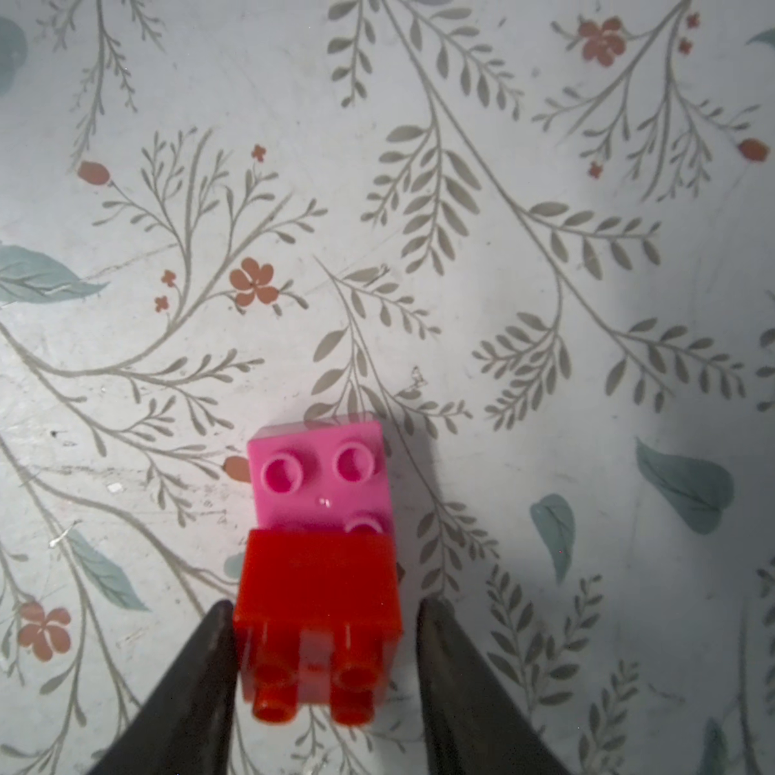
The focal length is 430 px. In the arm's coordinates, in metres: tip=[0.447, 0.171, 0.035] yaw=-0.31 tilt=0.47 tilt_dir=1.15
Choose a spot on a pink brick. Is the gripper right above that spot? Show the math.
Pink brick: pixel (320, 470)
Going straight down, the gripper lands at: (334, 627)
Error right in the picture: about -0.003 m
Error up in the picture: about 0.032 m
Picture right, in the arm's axes = (cos(yaw), sin(yaw)) = (cos(-0.31), sin(-0.31)) = (0.952, -0.305)
Picture up, in the arm's axes = (-sin(yaw), cos(yaw)) = (0.305, 0.952)
Move = error right * picture right + error up * picture up = -0.003 * (0.952, -0.305) + 0.032 * (0.305, 0.952) = (0.007, 0.031) m
New position = tip + move = (0.447, 0.171) + (0.007, 0.031) = (0.454, 0.202) m
Distance to move = sqrt(0.007^2 + 0.031^2) = 0.032 m
Lined up (within 0.02 m)? 0.032 >= 0.02, so no
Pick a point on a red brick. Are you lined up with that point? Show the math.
Red brick: pixel (320, 590)
Going straight down, the gripper lands at: (334, 627)
Error right in the picture: about -0.003 m
Error up in the picture: about 0.013 m
Picture right, in the arm's axes = (cos(yaw), sin(yaw)) = (cos(-0.31), sin(-0.31)) = (0.952, -0.305)
Picture up, in the arm's axes = (-sin(yaw), cos(yaw)) = (0.305, 0.952)
Move = error right * picture right + error up * picture up = -0.003 * (0.952, -0.305) + 0.013 * (0.305, 0.952) = (0.001, 0.013) m
New position = tip + move = (0.447, 0.171) + (0.001, 0.013) = (0.448, 0.184) m
Distance to move = sqrt(0.001^2 + 0.013^2) = 0.013 m
Lined up (within 0.02 m)? 0.013 < 0.02, so yes
